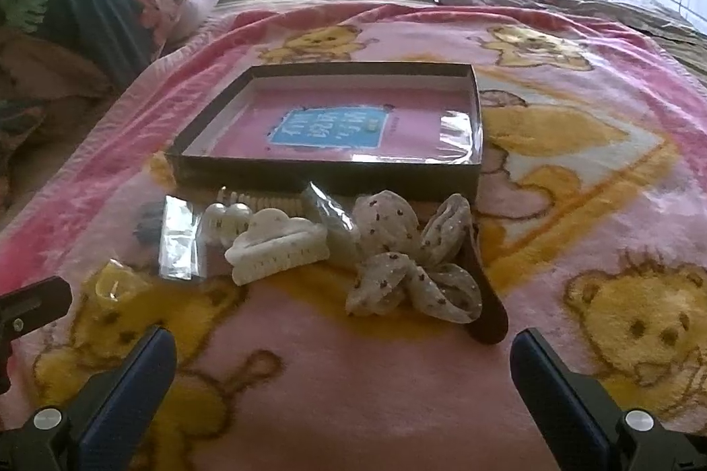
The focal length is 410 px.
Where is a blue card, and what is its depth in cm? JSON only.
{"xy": [322, 126], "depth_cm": 45.1}
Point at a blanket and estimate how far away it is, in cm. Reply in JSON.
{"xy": [318, 441], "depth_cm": 20.4}
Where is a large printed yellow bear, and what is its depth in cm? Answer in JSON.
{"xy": [124, 302], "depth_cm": 28.0}
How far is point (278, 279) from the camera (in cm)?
29.3
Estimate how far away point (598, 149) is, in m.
0.38
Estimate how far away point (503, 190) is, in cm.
35.1
